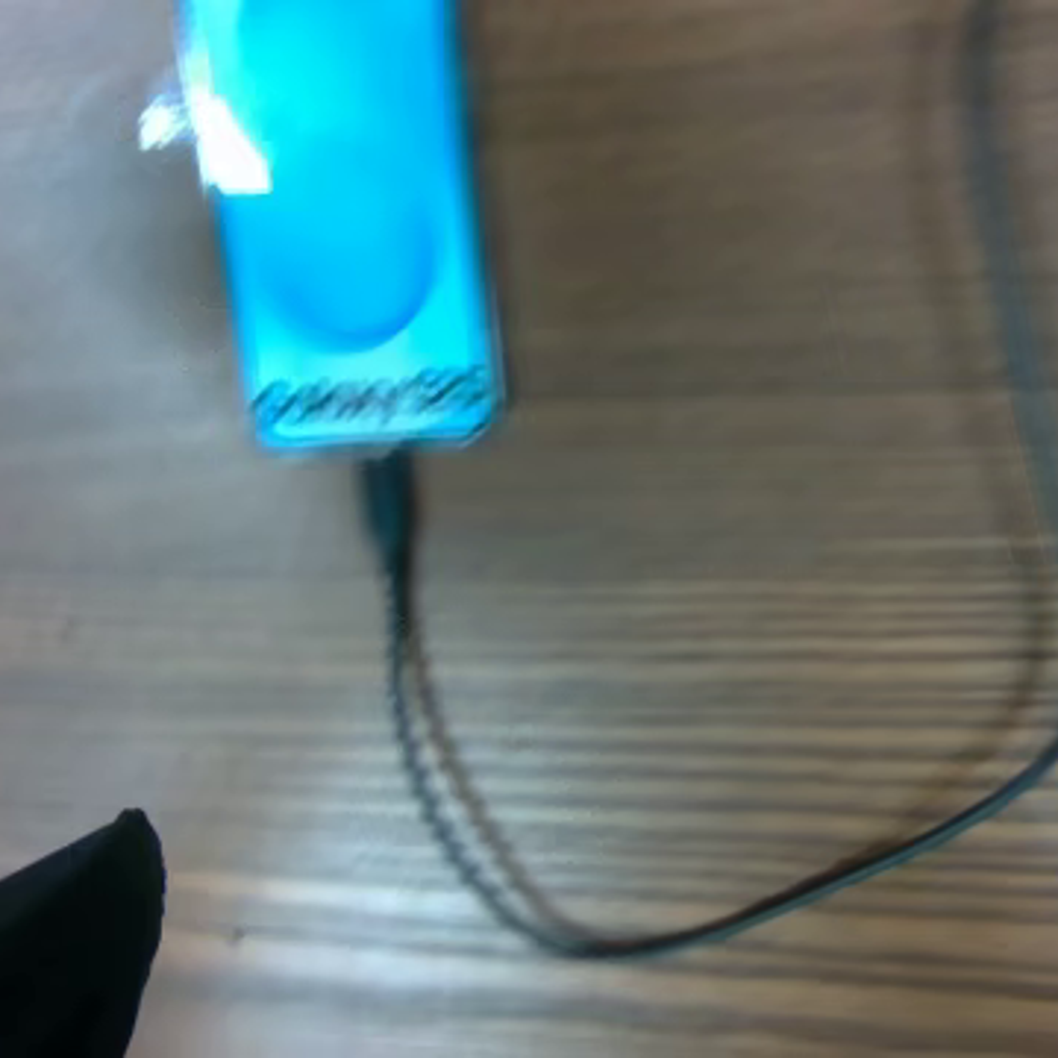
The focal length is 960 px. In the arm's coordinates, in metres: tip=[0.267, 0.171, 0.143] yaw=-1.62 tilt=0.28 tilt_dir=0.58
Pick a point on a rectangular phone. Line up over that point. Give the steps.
Rectangular phone: pixel (321, 77)
Spot straight below the gripper: (726, 544)
Offset right in the picture ≈ -0.101 m
Offset up in the picture ≈ 0.114 m
Picture right, in the arm's axes = (cos(yaw), sin(yaw)) = (cos(-1.62), sin(-1.62)) = (-0.049, -0.999)
Picture up, in the arm's axes = (-sin(yaw), cos(yaw)) = (0.999, -0.049)
Move = offset right × picture right + offset up × picture up = -0.101 × (-0.049, -0.999) + 0.114 × (0.999, -0.049) = (0.119, 0.095) m
New position = tip + move = (0.267, 0.171) + (0.119, 0.095) = (0.386, 0.266) m
Distance to move = √(0.119² + 0.095²) = 0.152 m
Lined up before moving (within 0.02 m)? 0.152 ≥ 0.02, so no
